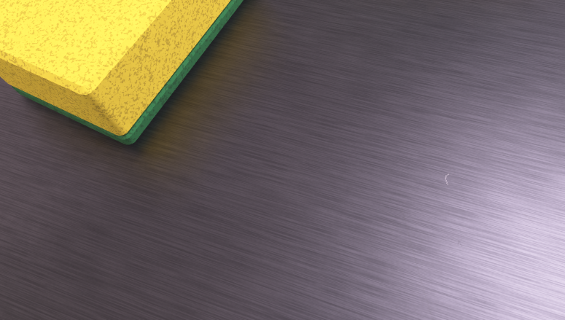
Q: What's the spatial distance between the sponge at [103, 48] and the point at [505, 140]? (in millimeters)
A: 143
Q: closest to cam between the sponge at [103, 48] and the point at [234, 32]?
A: sponge at [103, 48]
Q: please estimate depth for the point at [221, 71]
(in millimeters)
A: 176
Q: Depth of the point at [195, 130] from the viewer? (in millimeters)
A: 164
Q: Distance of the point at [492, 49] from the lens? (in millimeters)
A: 167
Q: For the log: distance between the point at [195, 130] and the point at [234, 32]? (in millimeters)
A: 52
